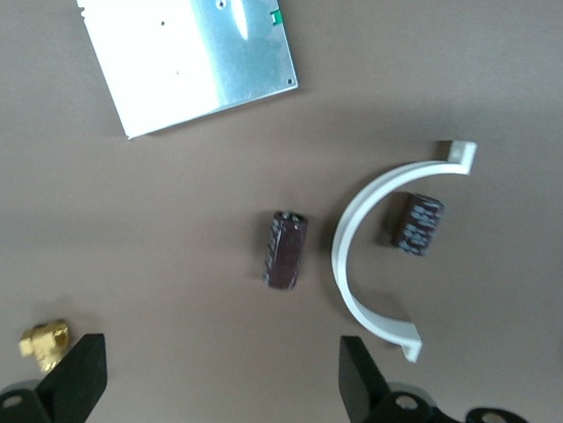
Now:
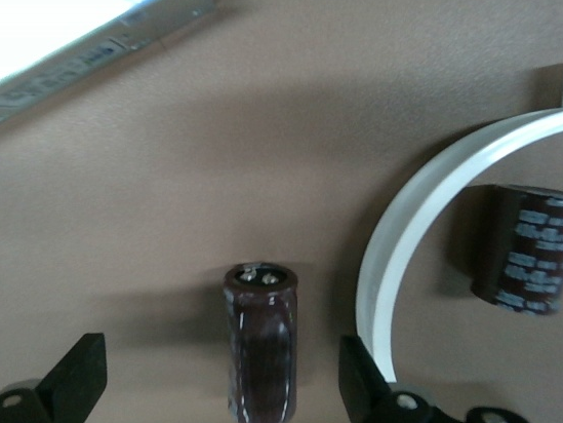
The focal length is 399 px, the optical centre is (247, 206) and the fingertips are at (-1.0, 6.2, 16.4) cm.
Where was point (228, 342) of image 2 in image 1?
[268, 246]
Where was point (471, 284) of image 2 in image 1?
[390, 239]
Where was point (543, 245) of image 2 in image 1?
[421, 223]
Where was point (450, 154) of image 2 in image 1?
[389, 174]
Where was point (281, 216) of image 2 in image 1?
[305, 189]
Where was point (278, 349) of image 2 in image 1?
[293, 252]
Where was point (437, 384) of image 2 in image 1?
[369, 290]
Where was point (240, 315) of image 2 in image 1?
[279, 233]
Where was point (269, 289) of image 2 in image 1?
[295, 223]
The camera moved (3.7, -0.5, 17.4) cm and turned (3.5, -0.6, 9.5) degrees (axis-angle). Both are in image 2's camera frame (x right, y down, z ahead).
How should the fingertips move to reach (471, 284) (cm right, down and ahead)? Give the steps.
Match in image 1: (390, 239)
Lens distortion: small
With the camera's turn undone = (390, 239) rotated by (-3.5, 0.6, -9.5) degrees = (401, 239)
Shift in x = 401 − 471 = -70 px
Pixels from centre = 401 − 247 = 154 px
Depth = (focal length × move right − pixels from centre × move ahead) ÷ shift = (399 × 3.7 − 154 × 17.4) ÷ (-70) = (1476.3 − 2679.6) ÷ (-70) = -1203.3 ÷ (-70) = 17.2 cm
Right of the camera = (x − centre x) × depth ÷ focal length = (471 − 247) × 17.2 ÷ 399 = 9.7 cm
Down from the camera = (y − centre y) × depth ÷ focal length = (284 − 206) × 17.2 ÷ 399 = 3.4 cm
From the fingertips = (right, down, depth) − fingertips = (9.7, 3.4, 17.2) − (-1.0, 6.2, 16.4) = (10.7, -2.8, 0.8) cm
Would the fingertips close on that exact spot? no
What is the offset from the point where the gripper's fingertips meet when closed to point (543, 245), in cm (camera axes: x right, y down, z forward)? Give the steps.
Match in image 1: (421, 223)
Lens distortion: small
With the camera's turn undone = (421, 223) rotated by (-3.5, 0.6, -9.5) degrees = (429, 218)
Shift in x = 429 − 543 = -114 px
Pixels from centre = 429 − 247 = 182 px
Depth = (focal length × move right − pixels from centre × move ahead) ÷ shift = (399 × 3.7 − 182 × 17.4) ÷ (-114) = (1476.3 − 3166.8) ÷ (-114) = -1690.5 ÷ (-114) = 14.8 cm
Right of the camera = (x − centre x) × depth ÷ focal length = (543 − 247) × 14.8 ÷ 399 = 11.0 cm
Down from the camera = (y − centre y) × depth ÷ focal length = (245 − 206) × 14.8 ÷ 399 = 1.4 cm
From the fingertips = (right, down, depth) − fingertips = (11.0, 1.4, 14.8) − (-1.0, 6.2, 16.4) = (12.0, -4.8, -1.6) cm
Would the fingertips close on that exact spot? no
